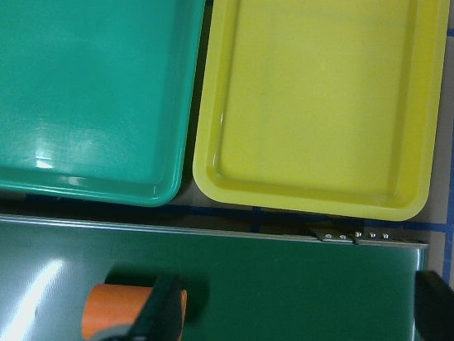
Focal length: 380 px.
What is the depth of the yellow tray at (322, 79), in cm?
42.4
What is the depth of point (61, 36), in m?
0.415
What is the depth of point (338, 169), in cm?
44.8
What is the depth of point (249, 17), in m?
0.438
